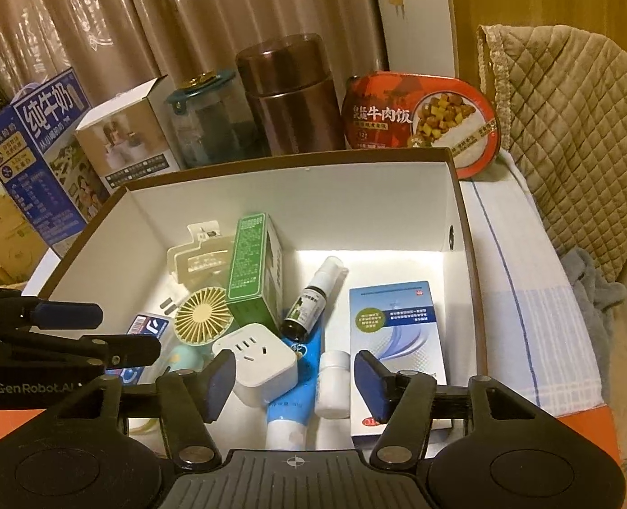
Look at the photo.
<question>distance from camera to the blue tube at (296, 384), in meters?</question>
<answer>That's 0.239 m.</answer>
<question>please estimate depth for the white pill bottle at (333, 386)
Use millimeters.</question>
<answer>It's roughly 215 mm from the lens.</answer>
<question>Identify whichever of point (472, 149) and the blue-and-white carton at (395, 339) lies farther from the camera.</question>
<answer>Point (472, 149) is further.</answer>
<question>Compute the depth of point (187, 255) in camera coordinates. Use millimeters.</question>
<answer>Point (187, 255) sits about 310 mm away.</answer>
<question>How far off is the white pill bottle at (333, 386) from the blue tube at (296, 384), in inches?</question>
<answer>About 1.4 in apart.</answer>
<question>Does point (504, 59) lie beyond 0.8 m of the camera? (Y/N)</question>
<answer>N</answer>
